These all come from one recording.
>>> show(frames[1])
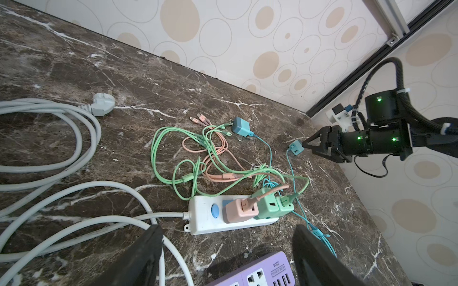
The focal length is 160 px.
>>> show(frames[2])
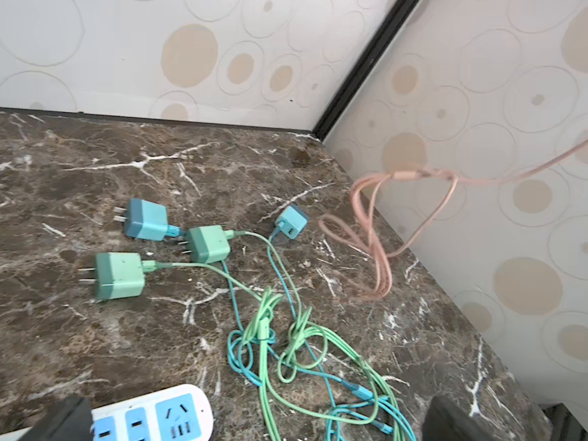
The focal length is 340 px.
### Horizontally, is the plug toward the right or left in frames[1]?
Left

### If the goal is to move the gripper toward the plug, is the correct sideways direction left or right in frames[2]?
Left

